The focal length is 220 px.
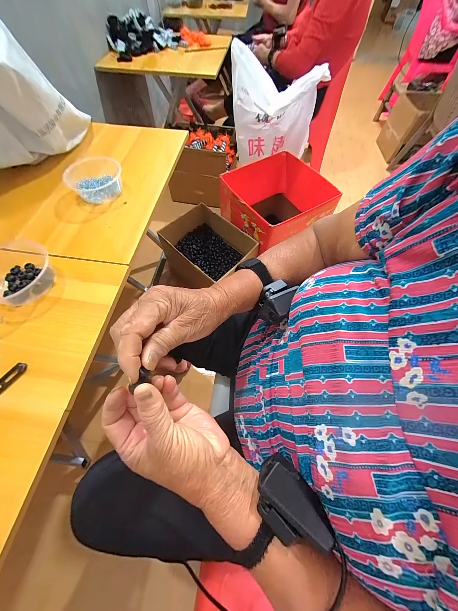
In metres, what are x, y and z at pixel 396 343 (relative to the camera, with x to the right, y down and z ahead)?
(0.124, 0.028, 0.162)

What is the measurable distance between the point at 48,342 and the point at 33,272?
0.171 meters

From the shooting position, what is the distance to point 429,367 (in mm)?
143

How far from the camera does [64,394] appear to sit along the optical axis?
370 mm

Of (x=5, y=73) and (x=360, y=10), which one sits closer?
(x=5, y=73)

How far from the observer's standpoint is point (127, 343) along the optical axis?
0.601 ft

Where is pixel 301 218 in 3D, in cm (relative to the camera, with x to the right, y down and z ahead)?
(26.6, -31.9, 79.6)

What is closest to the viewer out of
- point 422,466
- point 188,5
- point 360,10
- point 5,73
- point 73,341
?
point 422,466

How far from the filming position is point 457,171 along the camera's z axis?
153mm

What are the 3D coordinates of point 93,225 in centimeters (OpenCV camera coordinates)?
(-35.5, -21.0, 57.1)

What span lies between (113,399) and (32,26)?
57.96 inches

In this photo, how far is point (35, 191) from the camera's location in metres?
0.630

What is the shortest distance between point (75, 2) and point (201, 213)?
2.975 feet

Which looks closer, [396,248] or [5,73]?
[396,248]

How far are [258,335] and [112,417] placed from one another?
0.710ft

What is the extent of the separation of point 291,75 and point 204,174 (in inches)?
24.43

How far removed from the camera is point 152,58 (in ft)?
3.559

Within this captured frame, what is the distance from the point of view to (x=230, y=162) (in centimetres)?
118.1

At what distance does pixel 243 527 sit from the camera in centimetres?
18.3

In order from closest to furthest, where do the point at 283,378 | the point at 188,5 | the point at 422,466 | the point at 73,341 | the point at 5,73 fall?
1. the point at 422,466
2. the point at 283,378
3. the point at 73,341
4. the point at 5,73
5. the point at 188,5

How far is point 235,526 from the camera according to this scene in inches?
7.20

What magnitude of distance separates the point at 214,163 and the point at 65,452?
4.279 ft

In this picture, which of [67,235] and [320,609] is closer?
[320,609]
